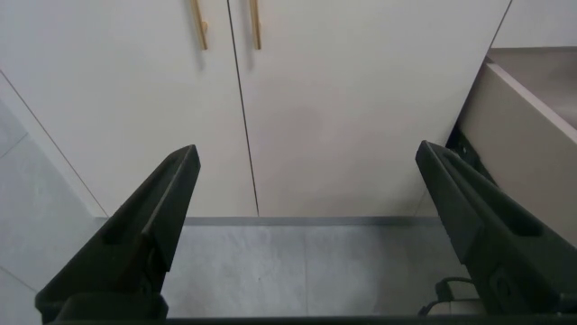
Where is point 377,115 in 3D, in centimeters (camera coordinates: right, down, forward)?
(16.9, -9.5, 56.0)

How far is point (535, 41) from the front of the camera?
46.3 centimetres

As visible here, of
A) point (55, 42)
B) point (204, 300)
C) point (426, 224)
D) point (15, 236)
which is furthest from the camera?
point (426, 224)

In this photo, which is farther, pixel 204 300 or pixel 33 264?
pixel 204 300

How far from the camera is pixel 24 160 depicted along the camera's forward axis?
568 mm

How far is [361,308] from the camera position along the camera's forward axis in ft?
2.430

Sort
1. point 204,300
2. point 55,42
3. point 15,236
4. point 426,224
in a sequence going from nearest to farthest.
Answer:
point 55,42 → point 15,236 → point 204,300 → point 426,224

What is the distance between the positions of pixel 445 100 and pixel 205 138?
47.0 cm

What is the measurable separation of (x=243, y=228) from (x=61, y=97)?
0.586m

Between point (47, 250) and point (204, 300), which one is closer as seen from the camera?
point (47, 250)

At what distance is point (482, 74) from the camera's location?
0.519 meters

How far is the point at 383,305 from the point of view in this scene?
743 mm

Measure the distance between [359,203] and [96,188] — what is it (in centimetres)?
65.0

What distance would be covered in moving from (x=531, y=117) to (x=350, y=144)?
0.298 metres

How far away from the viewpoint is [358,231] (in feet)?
2.976

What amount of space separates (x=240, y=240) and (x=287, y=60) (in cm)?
59.7

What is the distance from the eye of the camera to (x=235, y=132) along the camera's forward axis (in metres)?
0.583

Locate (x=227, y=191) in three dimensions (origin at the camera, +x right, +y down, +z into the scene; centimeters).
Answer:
(-15.1, 6.6, 71.5)

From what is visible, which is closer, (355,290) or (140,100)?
(140,100)

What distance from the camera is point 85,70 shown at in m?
0.481

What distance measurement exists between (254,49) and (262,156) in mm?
238

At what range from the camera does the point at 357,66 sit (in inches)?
19.24

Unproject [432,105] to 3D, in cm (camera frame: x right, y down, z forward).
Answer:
(27.0, -11.2, 54.8)
